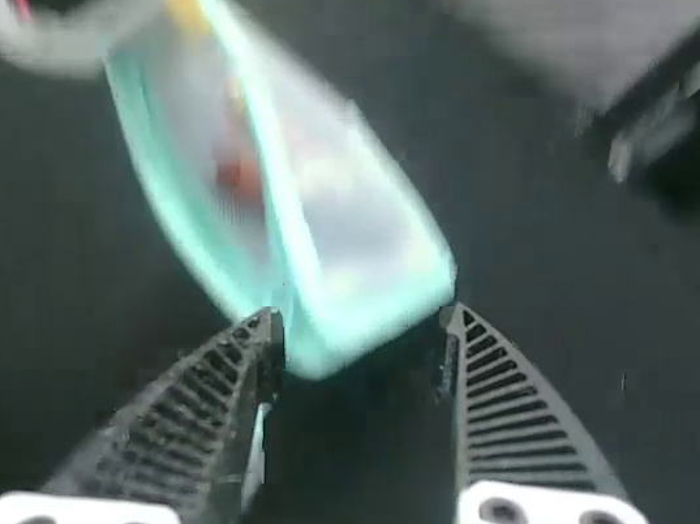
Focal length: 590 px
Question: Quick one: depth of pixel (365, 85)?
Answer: 36.2 centimetres

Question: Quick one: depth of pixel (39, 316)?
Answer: 23.9 centimetres

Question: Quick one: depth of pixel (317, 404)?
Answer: 25.9 centimetres

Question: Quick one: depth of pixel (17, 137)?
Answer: 27.2 centimetres

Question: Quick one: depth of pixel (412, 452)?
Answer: 26.3 centimetres

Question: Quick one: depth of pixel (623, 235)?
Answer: 37.2 centimetres

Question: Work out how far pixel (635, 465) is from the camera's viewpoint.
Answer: 29.6 centimetres

